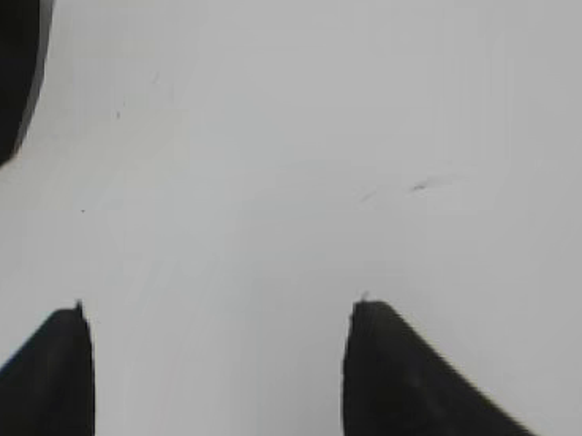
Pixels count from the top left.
From the camera, how far is point (200, 40)?
1) 45 cm 2) 15 cm 3) 32 cm 4) 22 cm
1

From the camera, how far is point (532, 133)?
1) 42 cm 2) 157 cm 3) 101 cm 4) 65 cm
1

From the camera, how far is point (103, 435)?
1) 33 cm 2) 68 cm
1

